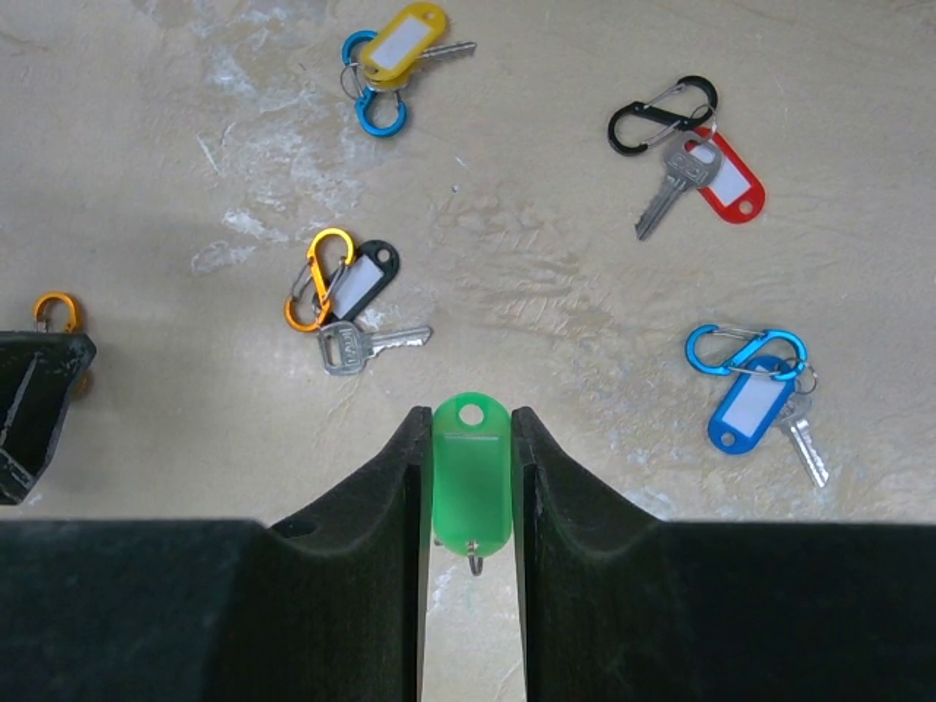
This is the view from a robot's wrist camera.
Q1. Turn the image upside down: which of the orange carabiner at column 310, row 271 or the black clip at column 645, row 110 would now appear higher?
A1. the orange carabiner

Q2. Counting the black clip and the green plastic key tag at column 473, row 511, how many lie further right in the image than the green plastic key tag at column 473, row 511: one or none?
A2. one

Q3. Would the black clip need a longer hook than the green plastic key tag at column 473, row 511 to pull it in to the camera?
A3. yes

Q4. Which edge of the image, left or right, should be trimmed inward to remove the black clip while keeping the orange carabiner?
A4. right

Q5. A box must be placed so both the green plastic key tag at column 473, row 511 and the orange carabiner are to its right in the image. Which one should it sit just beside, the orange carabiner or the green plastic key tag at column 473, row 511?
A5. the orange carabiner

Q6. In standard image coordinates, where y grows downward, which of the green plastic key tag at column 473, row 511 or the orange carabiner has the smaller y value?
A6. the orange carabiner

